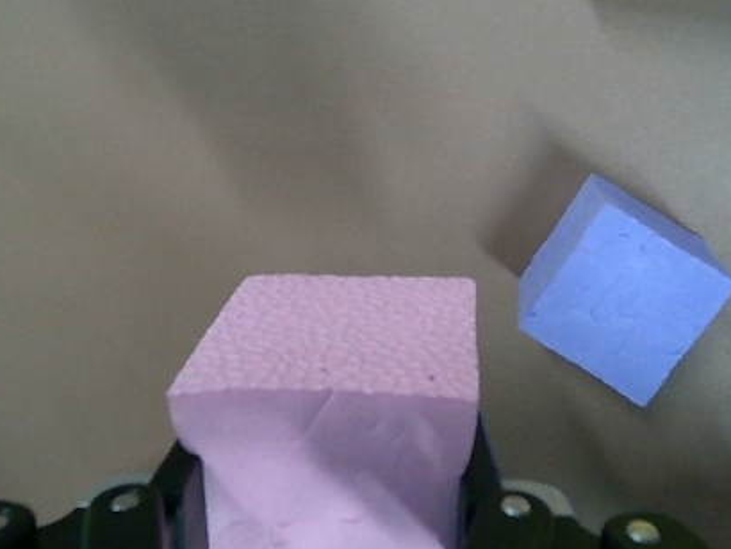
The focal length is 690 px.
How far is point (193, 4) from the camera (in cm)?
33.3
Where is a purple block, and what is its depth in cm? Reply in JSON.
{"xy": [623, 286], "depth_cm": 26.2}
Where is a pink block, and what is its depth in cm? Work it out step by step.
Location: (327, 394)
Opposite edges: (193, 450), (469, 450)
Apparent size = 469 − 193 = 276 px
Actual size ≈ 5.3 cm
Depth = focal length × actual size ÷ apparent size = 690 × 5.3 ÷ 276 = 13.2 cm
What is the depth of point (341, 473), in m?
0.130
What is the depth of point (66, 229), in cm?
37.9
